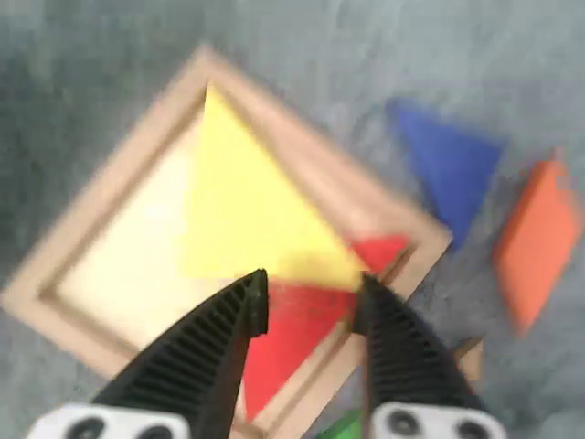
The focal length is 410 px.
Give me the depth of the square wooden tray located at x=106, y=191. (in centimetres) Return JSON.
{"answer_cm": 15.4}

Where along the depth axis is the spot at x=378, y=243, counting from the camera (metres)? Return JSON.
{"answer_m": 0.160}

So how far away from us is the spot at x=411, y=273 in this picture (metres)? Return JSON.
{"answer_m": 0.163}

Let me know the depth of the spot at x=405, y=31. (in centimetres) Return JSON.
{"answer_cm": 16.6}

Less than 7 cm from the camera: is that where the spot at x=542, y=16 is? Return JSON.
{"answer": false}

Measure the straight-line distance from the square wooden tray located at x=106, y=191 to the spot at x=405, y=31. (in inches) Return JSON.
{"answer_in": 5.2}

